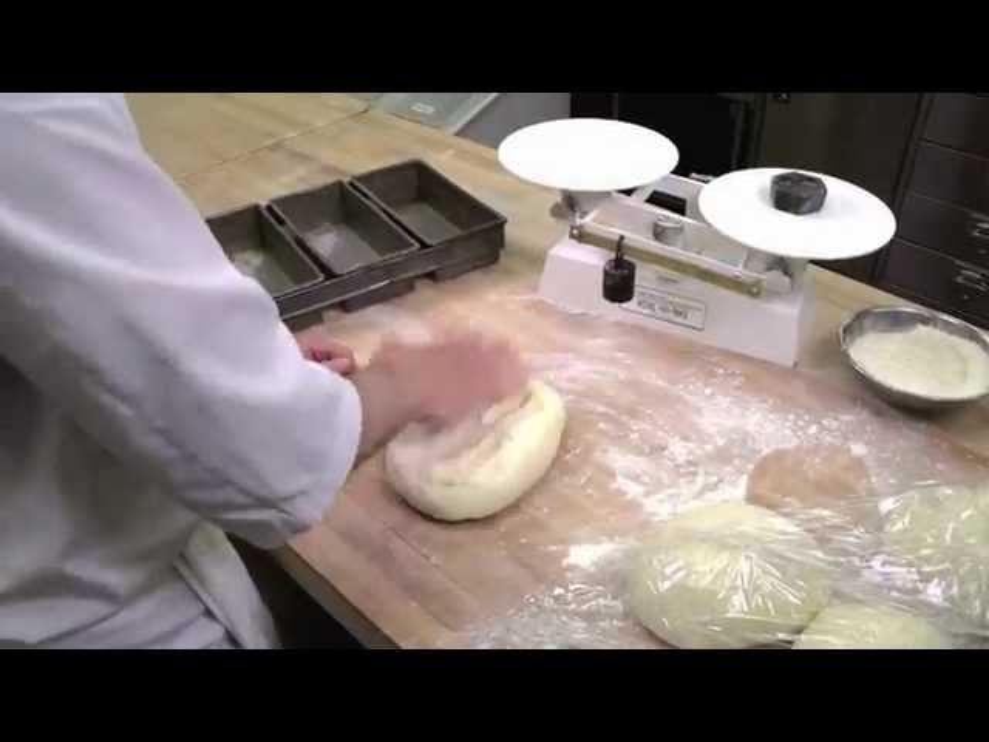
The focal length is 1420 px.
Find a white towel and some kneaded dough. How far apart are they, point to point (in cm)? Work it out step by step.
White towel: at (227, 588), depth: about 162.3 cm
Kneaded dough: at (728, 578), depth: about 155.4 cm
Offset across the image: about 56.2 cm
Depth offset = 162.3 - 155.4 = 6.9 cm
Total distance = sqrt(offset across the image^2 + depth offset^2) = sqrt(56.2^2 + 6.9^2) = 56.6 cm
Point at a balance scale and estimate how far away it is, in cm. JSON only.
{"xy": [689, 249], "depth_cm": 193.2}
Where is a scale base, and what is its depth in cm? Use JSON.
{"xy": [685, 303], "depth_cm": 190.2}
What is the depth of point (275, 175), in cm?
239.4
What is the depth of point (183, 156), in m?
2.472
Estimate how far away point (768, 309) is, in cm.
184.1
